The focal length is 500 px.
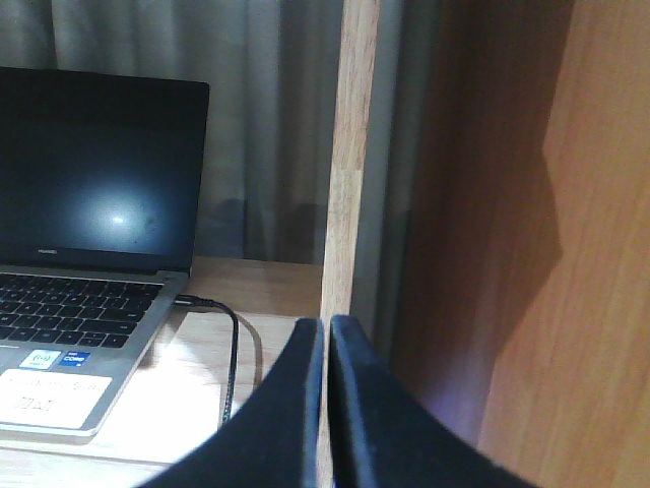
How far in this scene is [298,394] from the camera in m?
0.08

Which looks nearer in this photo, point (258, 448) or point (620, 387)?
point (258, 448)

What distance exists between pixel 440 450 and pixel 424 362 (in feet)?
2.27

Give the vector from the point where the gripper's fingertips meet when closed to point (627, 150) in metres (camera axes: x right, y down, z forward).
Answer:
(0.171, -0.073, 0.169)

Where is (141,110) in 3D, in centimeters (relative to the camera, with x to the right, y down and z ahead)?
(-20.6, -13.0, 56.4)

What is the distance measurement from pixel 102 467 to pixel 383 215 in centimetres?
46.5

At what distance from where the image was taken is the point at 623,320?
286mm

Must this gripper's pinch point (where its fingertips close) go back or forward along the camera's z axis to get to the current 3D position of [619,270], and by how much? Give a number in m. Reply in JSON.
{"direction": "forward", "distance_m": 0.169}

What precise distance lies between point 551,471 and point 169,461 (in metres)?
0.26

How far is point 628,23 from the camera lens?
0.29 metres

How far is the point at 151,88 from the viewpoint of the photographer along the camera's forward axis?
57.0cm

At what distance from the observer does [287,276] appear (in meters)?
0.60

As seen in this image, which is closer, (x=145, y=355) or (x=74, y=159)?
(x=145, y=355)

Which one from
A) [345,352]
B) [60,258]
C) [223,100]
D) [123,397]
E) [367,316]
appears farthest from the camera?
[367,316]

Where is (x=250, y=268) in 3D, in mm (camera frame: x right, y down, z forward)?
(-92, 51, 609)

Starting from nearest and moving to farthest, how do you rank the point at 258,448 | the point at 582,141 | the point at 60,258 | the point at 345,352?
the point at 258,448, the point at 345,352, the point at 582,141, the point at 60,258

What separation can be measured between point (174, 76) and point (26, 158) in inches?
7.42

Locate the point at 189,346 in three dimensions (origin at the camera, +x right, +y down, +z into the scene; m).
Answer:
(-0.121, 0.106, 0.447)

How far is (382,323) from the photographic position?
791mm

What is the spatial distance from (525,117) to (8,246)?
1.727 ft

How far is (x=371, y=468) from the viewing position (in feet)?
0.20

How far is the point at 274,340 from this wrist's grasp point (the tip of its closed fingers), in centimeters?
35.9

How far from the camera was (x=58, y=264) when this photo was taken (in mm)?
541

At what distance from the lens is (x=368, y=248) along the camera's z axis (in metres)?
0.74

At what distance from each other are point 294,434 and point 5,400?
0.36 metres

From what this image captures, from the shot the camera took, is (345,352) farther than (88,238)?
No

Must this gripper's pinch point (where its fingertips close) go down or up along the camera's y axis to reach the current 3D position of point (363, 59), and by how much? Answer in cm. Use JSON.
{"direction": "up", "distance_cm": 11.1}
